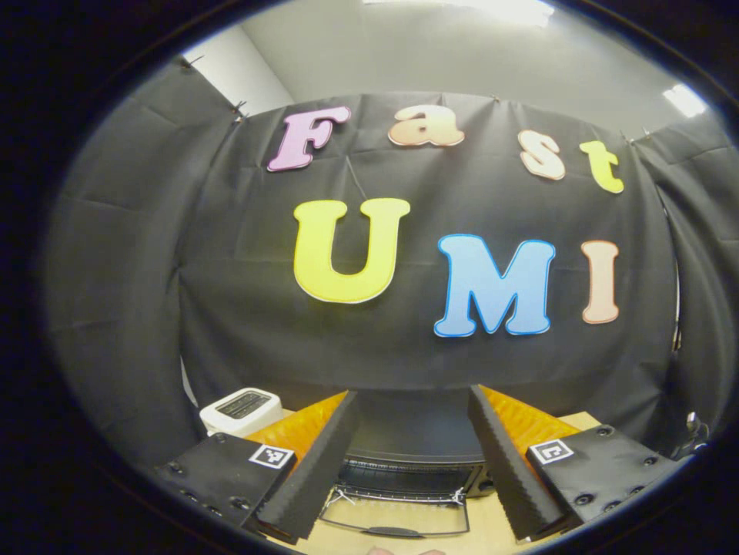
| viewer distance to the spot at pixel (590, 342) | 21.2 in |
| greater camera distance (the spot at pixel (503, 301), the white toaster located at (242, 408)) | the spot at pixel (503, 301) |
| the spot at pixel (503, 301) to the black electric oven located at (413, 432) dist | 18.2 in |
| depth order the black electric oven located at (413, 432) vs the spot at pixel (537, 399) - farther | the spot at pixel (537, 399) |
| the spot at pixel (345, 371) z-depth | 26.4 in |
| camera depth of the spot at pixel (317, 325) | 27.3 in |
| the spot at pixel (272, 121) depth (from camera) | 31.9 in |
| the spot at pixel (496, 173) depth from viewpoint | 24.7 in |
